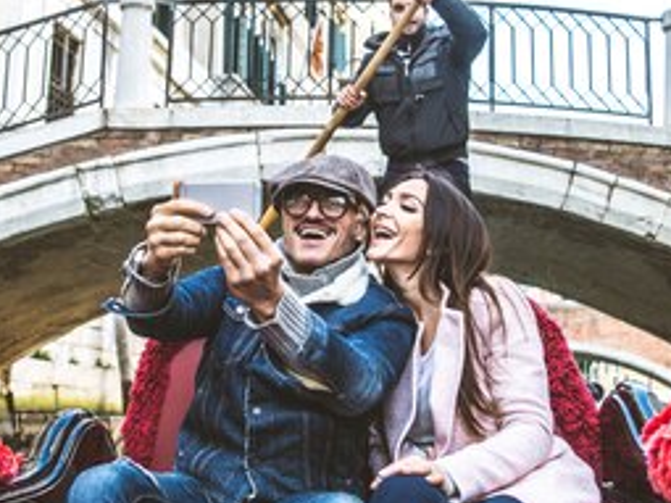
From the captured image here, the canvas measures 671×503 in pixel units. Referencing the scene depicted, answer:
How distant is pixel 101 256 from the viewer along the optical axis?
278 inches

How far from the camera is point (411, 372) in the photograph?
1.63 m

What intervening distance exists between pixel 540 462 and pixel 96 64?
871 cm

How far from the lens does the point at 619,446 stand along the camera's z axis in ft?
5.69

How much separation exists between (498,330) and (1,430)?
24.5 feet

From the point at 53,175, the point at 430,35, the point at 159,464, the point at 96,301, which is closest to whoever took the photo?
the point at 159,464

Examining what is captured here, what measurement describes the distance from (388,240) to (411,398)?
279 mm

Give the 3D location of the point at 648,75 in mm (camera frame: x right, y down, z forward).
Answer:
(2082, -1175, 6316)

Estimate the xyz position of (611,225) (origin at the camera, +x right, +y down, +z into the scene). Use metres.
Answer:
(1.75, -0.17, 6.07)

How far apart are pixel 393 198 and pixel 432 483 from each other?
529 millimetres

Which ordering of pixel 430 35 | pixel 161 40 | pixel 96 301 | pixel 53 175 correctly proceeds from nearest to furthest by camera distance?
pixel 430 35 → pixel 53 175 → pixel 96 301 → pixel 161 40

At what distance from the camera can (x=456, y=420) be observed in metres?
1.60

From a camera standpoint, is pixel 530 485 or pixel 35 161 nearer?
pixel 530 485

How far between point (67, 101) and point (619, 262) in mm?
4913

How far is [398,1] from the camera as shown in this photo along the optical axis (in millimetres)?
2800

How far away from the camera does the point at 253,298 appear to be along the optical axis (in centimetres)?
133

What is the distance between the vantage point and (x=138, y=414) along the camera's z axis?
1843 millimetres

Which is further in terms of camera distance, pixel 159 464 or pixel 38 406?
pixel 38 406

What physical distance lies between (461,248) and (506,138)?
4.65m

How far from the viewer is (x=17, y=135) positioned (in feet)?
20.6

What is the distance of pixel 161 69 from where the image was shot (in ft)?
34.6

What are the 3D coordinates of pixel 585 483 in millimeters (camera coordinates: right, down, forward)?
(411, 378, 1610)

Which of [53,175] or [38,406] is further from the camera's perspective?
[38,406]
